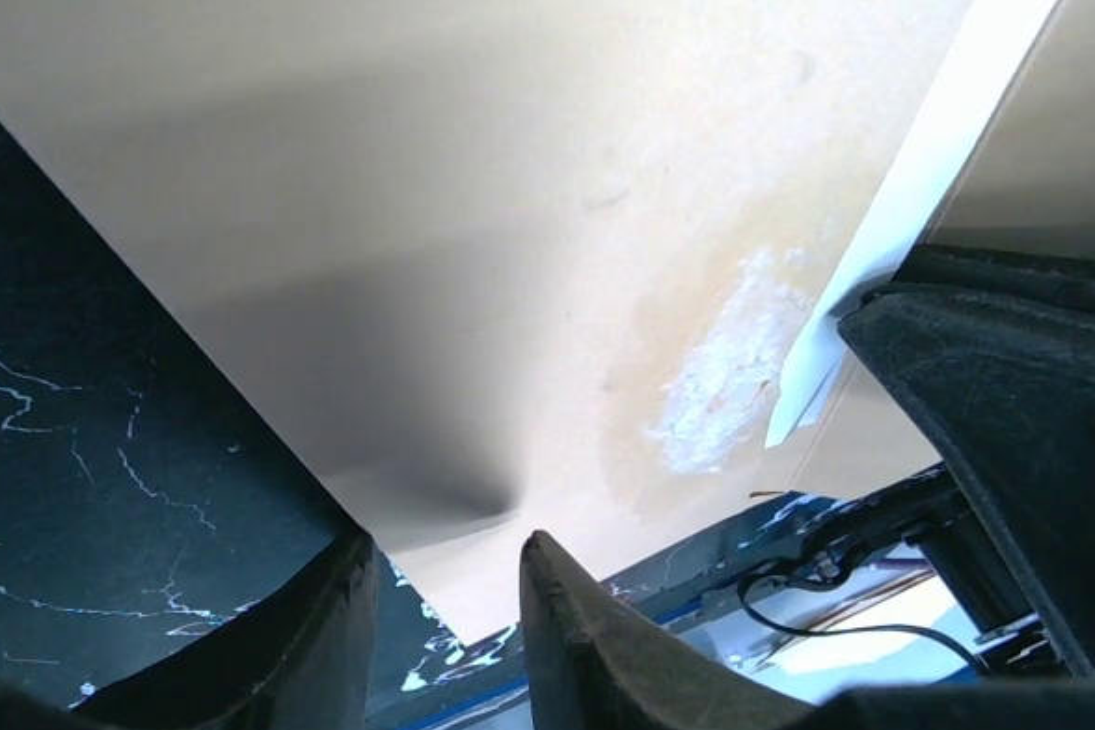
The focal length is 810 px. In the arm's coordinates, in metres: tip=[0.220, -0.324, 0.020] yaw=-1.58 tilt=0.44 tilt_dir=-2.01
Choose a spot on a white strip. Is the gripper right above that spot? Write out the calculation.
White strip: pixel (872, 267)
Where the gripper would land: (436, 521)
Offset right in the image ≈ 0.078 m
Offset up in the image ≈ 0.039 m
Image right, in the arm's axes = (cos(yaw), sin(yaw)) = (cos(-1.58), sin(-1.58)) = (-0.009, -1.000)
Image up, in the arm's axes = (-sin(yaw), cos(yaw)) = (1.000, -0.009)
Move = offset right × image right + offset up × image up = 0.078 × (-0.009, -1.000) + 0.039 × (1.000, -0.009) = (0.038, -0.078) m
New position = tip + move = (0.220, -0.324) + (0.038, -0.078) = (0.258, -0.402) m
Distance to move = √(0.038² + (-0.078)²) = 0.087 m
Lined up (within 0.02 m)? 0.087 ≥ 0.02, so no
